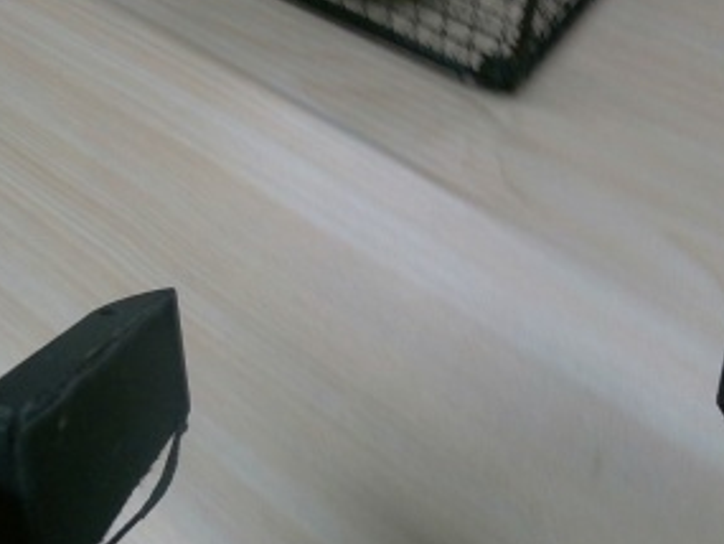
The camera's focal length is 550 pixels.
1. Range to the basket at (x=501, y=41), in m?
0.235 metres
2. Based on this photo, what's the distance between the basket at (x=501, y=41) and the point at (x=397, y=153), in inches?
3.0 inches
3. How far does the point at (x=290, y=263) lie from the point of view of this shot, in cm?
19.2 centimetres
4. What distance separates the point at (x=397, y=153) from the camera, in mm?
213 millimetres
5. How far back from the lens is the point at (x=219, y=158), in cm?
21.8 centimetres
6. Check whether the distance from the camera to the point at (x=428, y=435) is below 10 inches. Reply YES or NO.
YES
